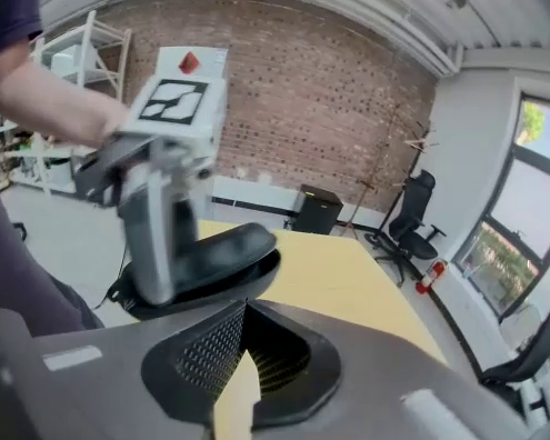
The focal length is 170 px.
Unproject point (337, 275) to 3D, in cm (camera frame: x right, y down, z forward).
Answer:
(15.2, 13.2, 39.6)

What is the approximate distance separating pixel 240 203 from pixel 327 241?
5.372 ft

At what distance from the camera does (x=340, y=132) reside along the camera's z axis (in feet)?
5.633

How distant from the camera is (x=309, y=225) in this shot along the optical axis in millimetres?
1755

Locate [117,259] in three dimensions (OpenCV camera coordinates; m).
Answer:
(-1.198, 0.321, 0.943)

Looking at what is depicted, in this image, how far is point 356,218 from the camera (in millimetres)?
2322

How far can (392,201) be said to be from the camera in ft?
7.440

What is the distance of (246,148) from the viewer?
67.02 inches

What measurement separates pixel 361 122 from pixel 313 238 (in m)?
1.853

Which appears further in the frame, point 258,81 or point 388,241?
point 388,241

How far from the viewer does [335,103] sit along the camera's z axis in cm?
154.8

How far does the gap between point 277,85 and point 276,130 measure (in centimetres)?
46.4

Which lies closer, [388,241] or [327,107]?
[327,107]

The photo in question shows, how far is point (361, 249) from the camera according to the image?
0.544m

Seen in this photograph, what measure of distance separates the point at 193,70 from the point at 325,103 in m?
1.299

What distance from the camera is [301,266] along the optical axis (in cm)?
38.2

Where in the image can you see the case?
(226, 246)
